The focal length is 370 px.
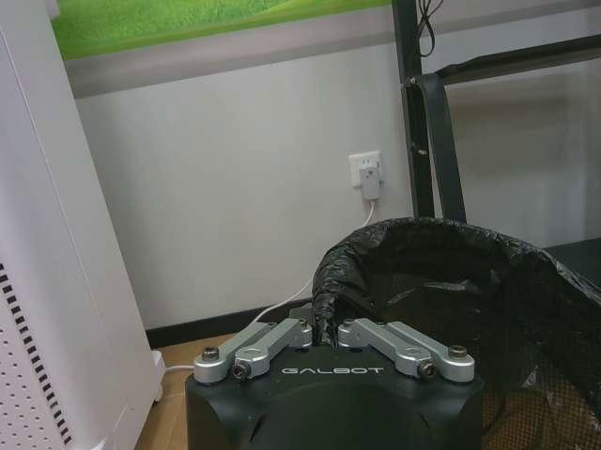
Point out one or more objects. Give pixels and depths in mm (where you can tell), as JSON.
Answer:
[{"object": "wall socket", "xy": [365, 173], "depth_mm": 952}, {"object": "trash bin", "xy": [452, 271]}]

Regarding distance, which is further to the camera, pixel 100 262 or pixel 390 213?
pixel 390 213

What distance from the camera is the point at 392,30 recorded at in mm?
905

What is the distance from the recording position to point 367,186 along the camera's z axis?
959mm

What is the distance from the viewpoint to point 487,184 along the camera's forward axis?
1.026 metres

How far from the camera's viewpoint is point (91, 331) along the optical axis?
555 mm

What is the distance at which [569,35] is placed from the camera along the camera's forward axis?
94.1 cm

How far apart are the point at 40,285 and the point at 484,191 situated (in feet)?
3.383

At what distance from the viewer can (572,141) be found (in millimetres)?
1015

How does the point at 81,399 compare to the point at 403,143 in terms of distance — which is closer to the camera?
the point at 81,399

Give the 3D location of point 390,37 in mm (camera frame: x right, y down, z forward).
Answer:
(219, -483, 909)

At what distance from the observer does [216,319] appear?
1045 millimetres

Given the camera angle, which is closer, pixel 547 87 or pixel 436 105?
pixel 436 105

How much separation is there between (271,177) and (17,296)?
0.627 m

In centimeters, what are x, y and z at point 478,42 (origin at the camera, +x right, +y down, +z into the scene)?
(45.0, -48.2, 93.2)

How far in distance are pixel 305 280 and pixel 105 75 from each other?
723 millimetres

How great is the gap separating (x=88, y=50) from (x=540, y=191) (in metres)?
1.237

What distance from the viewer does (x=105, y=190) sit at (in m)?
0.939
